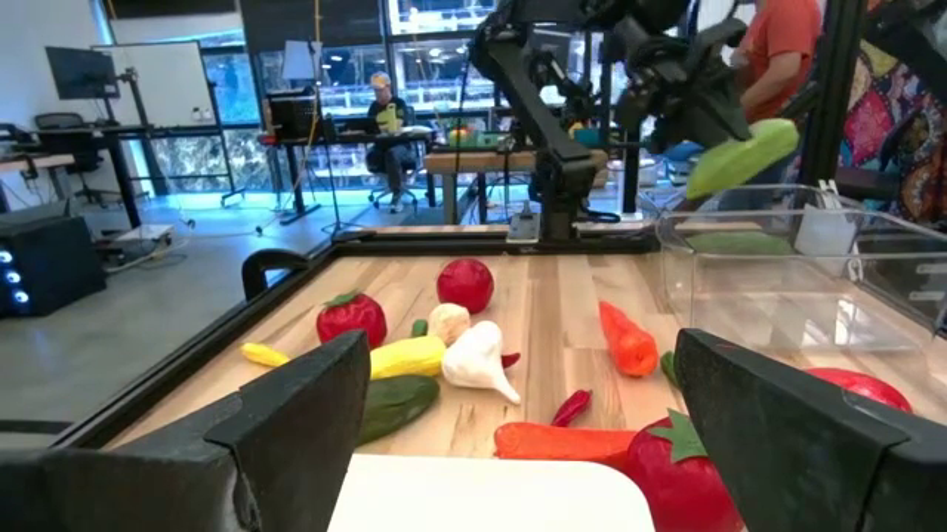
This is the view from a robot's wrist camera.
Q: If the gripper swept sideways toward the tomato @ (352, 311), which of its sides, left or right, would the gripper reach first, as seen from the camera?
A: right
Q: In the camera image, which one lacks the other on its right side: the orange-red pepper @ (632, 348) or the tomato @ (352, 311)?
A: the orange-red pepper
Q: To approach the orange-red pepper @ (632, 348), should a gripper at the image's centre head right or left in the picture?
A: right
